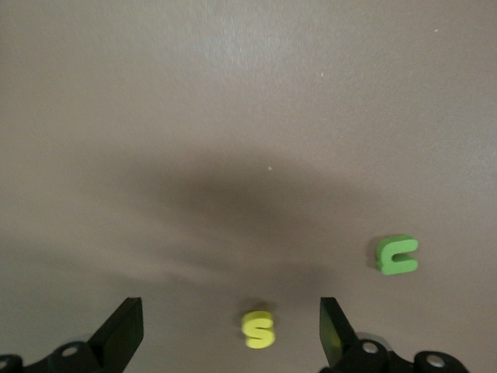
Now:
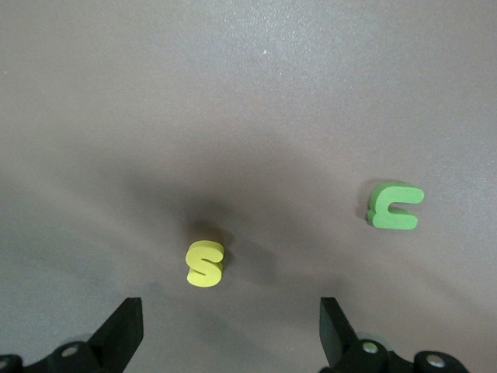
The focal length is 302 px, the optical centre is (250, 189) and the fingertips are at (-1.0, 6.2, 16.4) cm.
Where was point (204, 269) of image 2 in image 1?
[259, 334]
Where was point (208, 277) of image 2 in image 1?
[264, 339]
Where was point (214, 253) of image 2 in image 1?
[264, 322]
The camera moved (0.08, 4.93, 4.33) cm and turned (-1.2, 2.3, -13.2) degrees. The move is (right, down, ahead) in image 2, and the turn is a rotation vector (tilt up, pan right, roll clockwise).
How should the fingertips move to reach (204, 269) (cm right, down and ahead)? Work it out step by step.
Same point in image 1: (259, 334)
Lens distortion: small
Corrected for the turn = (259, 334) rotated by (1.2, -2.3, 13.2) degrees = (215, 323)
Disparity in y = 323 − 269 = 54 px
Pixels from centre = 323 − 189 = 134 px
Depth = (focal length × move down − pixels from centre × move ahead) ÷ disparity = (302 × 4.93 − 134 × 4.33) ÷ 54 = (1488.86 − 580.22) ÷ 54 = 908.64 ÷ 54 = 16.8 cm
Right of the camera = (x − centre x) × depth ÷ focal length = (204 − 250) × 16.8 ÷ 302 = -2.6 cm
Down from the camera = (y − centre y) × depth ÷ focal length = (269 − 189) × 16.8 ÷ 302 = 4.5 cm
Offset = (right, down, depth) − fingertips = (-2.6, 4.5, 16.8) − (-1.0, 6.2, 16.4) = (-1.6, -1.7, 0.4) cm
Between the fingers? maybe
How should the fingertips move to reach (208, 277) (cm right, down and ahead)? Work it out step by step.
Same point in image 1: (264, 339)
Lens distortion: small
Corrected for the turn = (264, 339) rotated by (1.2, -2.3, 13.2) degrees = (218, 329)
Disparity in y = 329 − 277 = 52 px
Pixels from centre = 329 − 189 = 140 px
Depth = (focal length × move down − pixels from centre × move ahead) ÷ disparity = (302 × 4.93 − 140 × 4.33) ÷ 52 = (1488.86 − 606.2) ÷ 52 = 882.66 ÷ 52 = 17.0 cm
Right of the camera = (x − centre x) × depth ÷ focal length = (208 − 250) × 17.0 ÷ 302 = -2.4 cm
Down from the camera = (y − centre y) × depth ÷ focal length = (277 − 189) × 17.0 ÷ 302 = 5.0 cm
Offset = (right, down, depth) − fingertips = (-2.4, 5.0, 17.0) − (-1.0, 6.2, 16.4) = (-1.4, -1.2, 0.6) cm
Between the fingers? maybe
